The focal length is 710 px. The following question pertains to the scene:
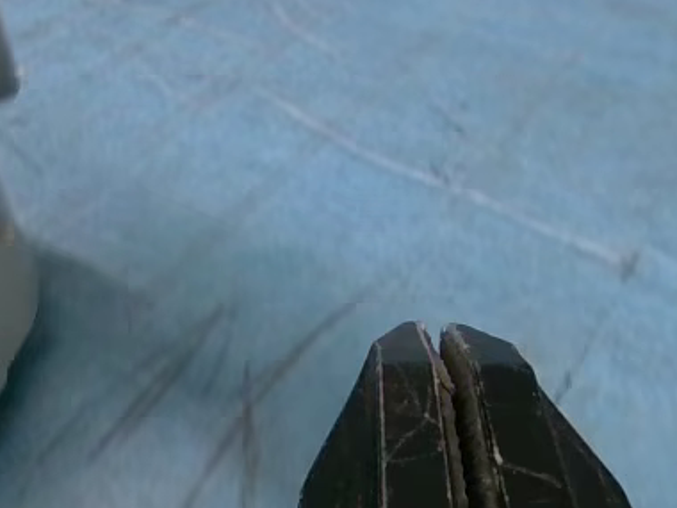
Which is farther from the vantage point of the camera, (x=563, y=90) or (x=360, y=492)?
(x=563, y=90)

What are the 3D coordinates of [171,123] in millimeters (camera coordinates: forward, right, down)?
(189, -44, -34)

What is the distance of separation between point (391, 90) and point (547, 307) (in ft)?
0.273

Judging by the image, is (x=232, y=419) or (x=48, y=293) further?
(x=48, y=293)

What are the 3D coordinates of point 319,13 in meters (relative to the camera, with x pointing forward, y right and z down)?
(0.225, -0.006, -0.076)

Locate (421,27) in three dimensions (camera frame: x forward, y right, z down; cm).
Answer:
(21.3, 2.5, -6.8)

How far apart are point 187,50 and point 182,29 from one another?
0.014m

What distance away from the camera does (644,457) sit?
0.359ft

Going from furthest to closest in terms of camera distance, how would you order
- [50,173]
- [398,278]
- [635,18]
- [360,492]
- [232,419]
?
[635,18], [50,173], [398,278], [232,419], [360,492]

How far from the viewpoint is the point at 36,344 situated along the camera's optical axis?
13.7 cm

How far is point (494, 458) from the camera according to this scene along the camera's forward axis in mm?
66

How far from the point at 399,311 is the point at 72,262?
0.072m

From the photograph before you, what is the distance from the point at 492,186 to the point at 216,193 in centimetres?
6.4

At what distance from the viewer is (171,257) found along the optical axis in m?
0.151

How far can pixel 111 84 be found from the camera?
20.5cm

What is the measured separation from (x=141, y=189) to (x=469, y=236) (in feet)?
0.258

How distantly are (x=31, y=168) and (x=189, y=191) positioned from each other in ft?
0.150

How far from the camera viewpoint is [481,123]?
0.579ft

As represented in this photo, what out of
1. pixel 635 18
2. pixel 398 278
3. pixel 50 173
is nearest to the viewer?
pixel 398 278

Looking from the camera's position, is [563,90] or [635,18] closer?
[563,90]

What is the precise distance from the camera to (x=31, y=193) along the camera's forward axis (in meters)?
0.173

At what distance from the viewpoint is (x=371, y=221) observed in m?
0.154

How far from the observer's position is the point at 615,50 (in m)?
0.195
